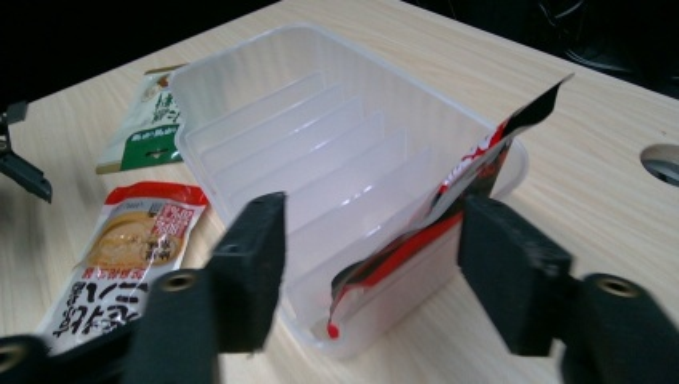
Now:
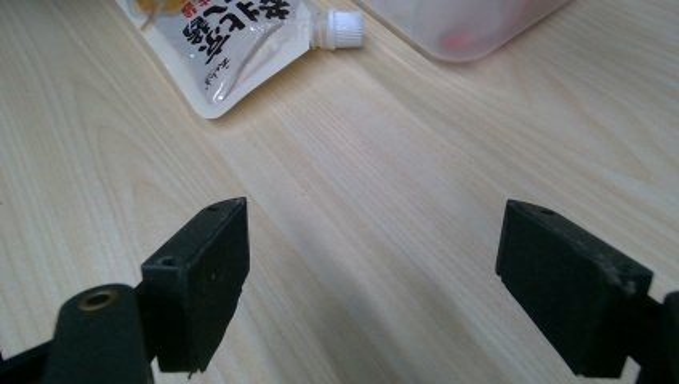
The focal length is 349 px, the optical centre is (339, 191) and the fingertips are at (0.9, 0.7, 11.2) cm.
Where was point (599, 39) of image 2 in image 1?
[468, 324]
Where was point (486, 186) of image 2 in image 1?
out of view
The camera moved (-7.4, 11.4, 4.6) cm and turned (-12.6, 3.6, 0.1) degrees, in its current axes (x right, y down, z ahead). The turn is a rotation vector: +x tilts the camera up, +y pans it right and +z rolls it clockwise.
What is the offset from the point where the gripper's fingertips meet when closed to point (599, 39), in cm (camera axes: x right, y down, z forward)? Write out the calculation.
Match in image 1: (468, 324)
Lens distortion: small
Corrected for the turn = (468, 324) rotated by (12.6, -3.6, -0.1) degrees = (437, 240)
Disparity in y = 240 - 39 = 201 px
Pixels from centre = 240 - 191 = 49 px
Depth = (focal length * move down - pixels from centre * move ahead) / disparity = (349 * 11.4 - 49 * 4.6) / 201 = (3978.6 - 225.4) / 201 = 3753.2 / 201 = 18.7 cm
Right of the camera ~ 14.1 cm
Down from the camera ~ -8.3 cm
From the fingertips = (right, down, depth) - fingertips = (14.1, -8.3, 18.7) - (0.9, 0.7, 11.2) = (13.2, -9.0, 7.5) cm
Between the fingers? no
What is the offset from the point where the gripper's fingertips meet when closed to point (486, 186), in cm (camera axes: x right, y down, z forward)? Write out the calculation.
Match in image 1: out of view, so can't triangulate
Depth by eye ~ 14.8 cm
Right of the camera = (x - centre x) * depth / focal length = (486 - 339) * 14.8 / 349 = 6.2 cm
Down from the camera = (y - centre y) * depth / focal length = (186 - 191) * 14.8 / 349 = -0.2 cm
From the fingertips = (right, down, depth) - fingertips = (6.2, -0.2, 14.8) - (0.9, 0.7, 11.2) = (5.3, -0.9, 3.6) cm
Between the fingers? no
